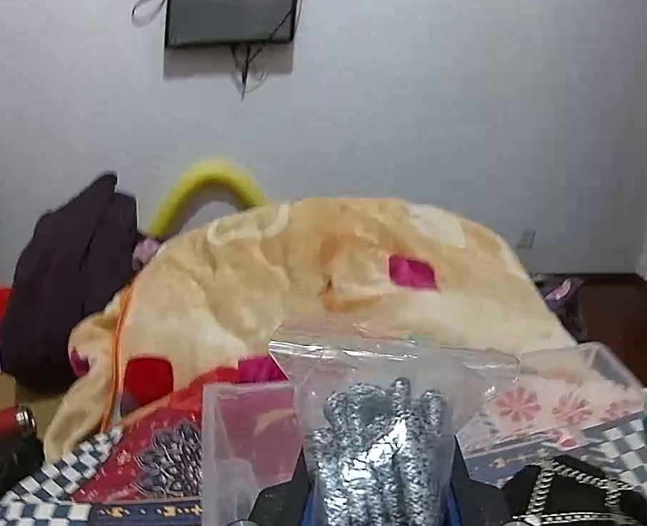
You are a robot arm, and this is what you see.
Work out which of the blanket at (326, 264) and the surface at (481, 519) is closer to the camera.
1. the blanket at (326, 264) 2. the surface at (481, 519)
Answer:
2. the surface at (481, 519)
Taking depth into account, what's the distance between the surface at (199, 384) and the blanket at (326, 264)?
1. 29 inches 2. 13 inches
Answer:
2. 13 inches
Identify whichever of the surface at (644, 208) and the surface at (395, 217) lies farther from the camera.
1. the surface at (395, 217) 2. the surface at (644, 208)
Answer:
2. the surface at (644, 208)
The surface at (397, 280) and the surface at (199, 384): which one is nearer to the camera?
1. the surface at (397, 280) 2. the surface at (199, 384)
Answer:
2. the surface at (199, 384)
